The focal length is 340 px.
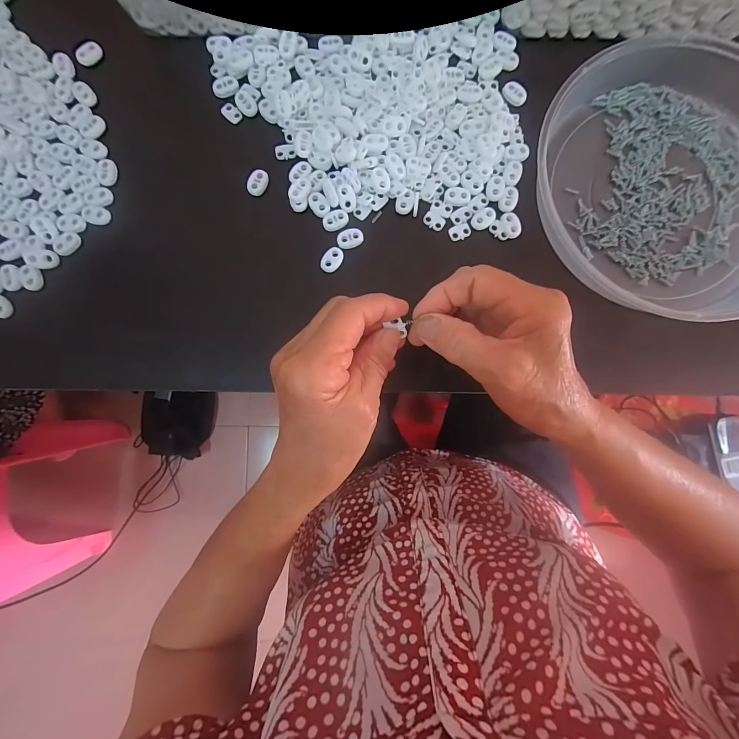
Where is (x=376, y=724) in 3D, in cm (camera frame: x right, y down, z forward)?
(0.3, 16.6, 16.0)

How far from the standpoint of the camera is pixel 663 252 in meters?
0.295

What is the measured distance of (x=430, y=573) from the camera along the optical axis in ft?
0.749

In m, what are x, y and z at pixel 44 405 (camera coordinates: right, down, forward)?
(-0.766, 0.084, 0.804)

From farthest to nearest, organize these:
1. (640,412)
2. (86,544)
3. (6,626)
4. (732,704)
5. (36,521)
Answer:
(6,626) → (86,544) → (36,521) → (640,412) → (732,704)

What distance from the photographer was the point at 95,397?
0.984 metres

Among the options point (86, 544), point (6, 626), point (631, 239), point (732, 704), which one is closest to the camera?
point (732, 704)

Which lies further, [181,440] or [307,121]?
[181,440]

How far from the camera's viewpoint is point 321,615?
0.713 ft

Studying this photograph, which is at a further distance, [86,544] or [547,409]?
[86,544]

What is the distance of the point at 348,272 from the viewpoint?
29.7cm

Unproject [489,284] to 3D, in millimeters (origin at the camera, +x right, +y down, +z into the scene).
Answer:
(66, -47, 189)

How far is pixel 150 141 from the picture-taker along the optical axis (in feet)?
1.188

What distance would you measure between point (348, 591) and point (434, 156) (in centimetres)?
35.0

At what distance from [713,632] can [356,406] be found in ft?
0.919

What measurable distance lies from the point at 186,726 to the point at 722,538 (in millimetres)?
339

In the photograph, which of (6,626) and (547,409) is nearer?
(547,409)

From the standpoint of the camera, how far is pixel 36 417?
78.7 cm

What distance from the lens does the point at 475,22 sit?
0.314 m

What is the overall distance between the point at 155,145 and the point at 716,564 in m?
0.606

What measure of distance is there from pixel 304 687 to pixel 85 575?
186.2 cm

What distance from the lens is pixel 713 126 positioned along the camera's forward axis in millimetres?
306

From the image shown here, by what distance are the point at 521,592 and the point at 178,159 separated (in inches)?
20.62
